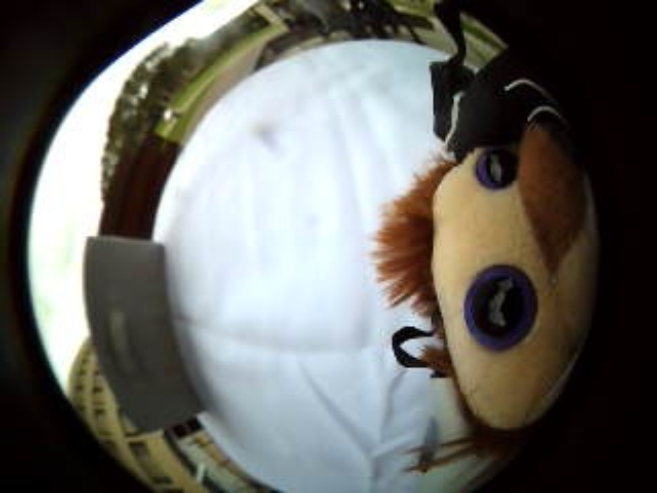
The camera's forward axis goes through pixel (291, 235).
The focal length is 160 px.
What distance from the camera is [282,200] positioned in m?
0.10

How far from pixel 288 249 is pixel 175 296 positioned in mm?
204

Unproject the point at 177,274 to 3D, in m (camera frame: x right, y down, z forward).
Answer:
(-0.156, 0.053, 0.185)

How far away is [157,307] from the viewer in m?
0.18

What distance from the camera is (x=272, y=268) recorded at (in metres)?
0.10

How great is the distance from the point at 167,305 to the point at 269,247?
0.23m

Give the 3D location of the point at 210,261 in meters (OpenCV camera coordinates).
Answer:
(-0.078, 0.025, 0.142)

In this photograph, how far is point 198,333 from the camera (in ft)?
0.49

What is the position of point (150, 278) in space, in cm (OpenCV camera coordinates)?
(-21.9, 6.6, 19.0)

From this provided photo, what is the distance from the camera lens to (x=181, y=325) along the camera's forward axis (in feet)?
0.58

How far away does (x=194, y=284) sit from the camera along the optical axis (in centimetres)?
15.8

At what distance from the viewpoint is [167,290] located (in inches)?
8.12

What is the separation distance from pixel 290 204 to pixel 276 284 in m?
0.05

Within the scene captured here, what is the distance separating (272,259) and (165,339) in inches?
9.75

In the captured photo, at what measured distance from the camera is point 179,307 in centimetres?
17.9

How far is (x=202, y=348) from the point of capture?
0.14 m

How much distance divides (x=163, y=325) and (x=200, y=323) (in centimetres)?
11.3
